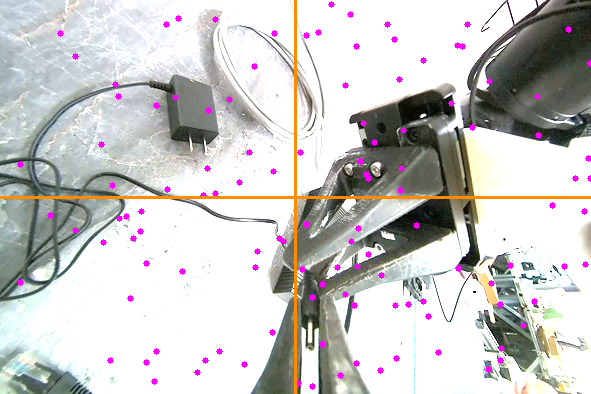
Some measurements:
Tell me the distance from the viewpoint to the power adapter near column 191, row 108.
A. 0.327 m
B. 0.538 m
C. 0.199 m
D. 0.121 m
C
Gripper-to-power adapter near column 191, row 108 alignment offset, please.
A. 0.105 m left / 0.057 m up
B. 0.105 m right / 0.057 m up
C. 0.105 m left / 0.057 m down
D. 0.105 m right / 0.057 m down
A
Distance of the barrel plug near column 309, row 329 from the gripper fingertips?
0.016 m
